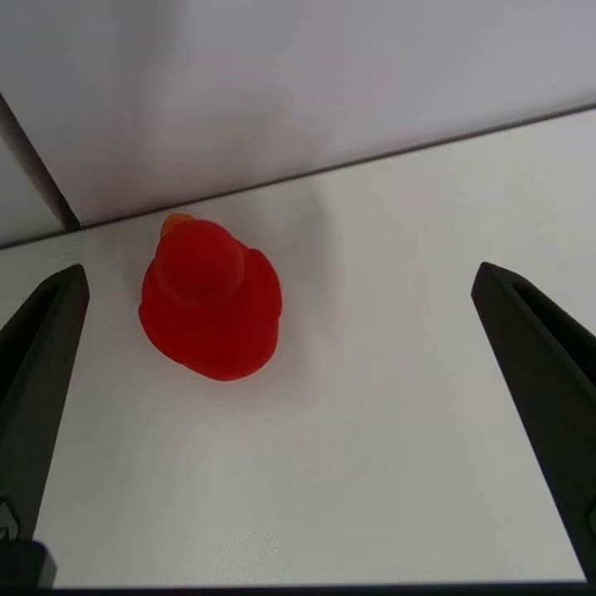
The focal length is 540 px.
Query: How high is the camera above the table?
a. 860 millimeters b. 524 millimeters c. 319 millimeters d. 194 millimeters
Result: d. 194 millimeters
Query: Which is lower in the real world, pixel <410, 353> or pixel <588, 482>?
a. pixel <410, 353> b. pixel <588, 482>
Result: a. pixel <410, 353>
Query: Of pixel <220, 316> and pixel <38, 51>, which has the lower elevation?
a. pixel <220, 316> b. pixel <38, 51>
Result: a. pixel <220, 316>
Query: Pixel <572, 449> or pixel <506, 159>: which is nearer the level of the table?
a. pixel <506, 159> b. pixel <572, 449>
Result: a. pixel <506, 159>
